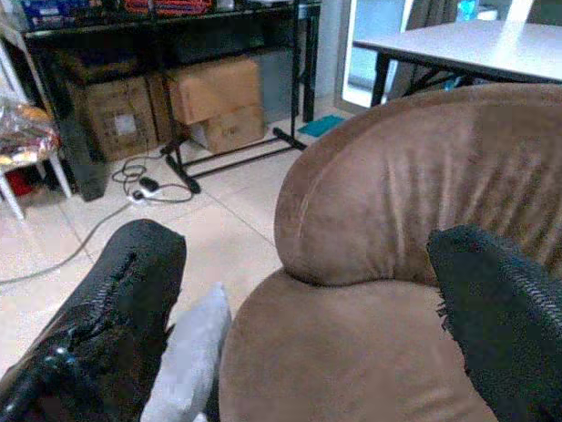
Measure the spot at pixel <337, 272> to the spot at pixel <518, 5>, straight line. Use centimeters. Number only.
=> 110.4
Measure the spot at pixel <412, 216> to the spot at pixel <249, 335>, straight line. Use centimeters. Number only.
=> 34.5
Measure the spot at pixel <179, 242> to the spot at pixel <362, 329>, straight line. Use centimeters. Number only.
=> 55.3
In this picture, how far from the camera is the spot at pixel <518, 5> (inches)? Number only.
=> 45.3
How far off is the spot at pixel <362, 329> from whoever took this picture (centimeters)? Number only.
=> 59.7
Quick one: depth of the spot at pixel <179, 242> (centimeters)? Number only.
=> 9.9
